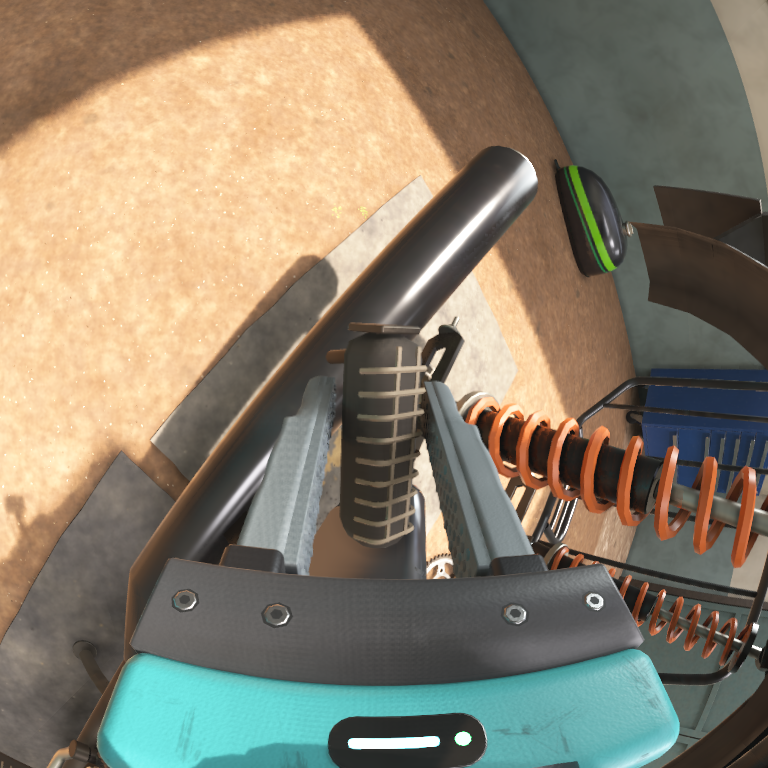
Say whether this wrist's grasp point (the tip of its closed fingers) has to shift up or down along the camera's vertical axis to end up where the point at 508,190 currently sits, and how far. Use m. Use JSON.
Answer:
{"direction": "up", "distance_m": 0.227}

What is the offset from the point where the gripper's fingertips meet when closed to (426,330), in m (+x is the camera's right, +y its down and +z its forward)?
(0.093, -0.120, 0.658)

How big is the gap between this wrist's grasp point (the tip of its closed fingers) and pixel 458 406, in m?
0.118

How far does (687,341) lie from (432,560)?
2049mm

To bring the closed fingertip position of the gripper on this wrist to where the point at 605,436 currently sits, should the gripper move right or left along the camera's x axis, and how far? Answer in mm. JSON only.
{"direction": "right", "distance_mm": 130}

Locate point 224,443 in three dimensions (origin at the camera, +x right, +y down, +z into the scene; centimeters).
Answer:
(-13.3, 5.0, 30.5)

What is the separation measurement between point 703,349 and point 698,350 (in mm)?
35

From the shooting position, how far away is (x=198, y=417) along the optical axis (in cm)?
51.5

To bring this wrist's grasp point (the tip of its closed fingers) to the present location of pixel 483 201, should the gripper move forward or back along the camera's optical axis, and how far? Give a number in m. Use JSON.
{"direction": "forward", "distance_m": 0.211}

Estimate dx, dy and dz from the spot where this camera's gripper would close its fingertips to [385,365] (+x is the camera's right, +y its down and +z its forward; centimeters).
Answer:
(0.3, -1.2, -3.7)

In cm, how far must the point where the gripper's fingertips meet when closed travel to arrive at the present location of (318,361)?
16.1

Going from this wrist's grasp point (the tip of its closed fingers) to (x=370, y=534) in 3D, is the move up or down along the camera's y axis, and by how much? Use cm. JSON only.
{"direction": "down", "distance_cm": 5.2}

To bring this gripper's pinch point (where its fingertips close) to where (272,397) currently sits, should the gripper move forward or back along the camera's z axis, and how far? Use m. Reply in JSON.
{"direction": "forward", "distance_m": 0.143}

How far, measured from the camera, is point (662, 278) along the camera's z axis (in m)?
0.474

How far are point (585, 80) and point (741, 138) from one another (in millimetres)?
748

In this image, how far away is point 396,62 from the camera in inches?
30.09

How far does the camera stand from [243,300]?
1.848 feet

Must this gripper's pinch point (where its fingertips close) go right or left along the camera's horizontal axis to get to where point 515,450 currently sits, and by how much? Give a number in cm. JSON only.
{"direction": "right", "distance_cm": 8.7}

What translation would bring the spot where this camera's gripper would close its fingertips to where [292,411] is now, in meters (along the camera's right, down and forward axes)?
(-0.071, 0.017, 0.138)

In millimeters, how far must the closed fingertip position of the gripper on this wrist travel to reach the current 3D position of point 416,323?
201
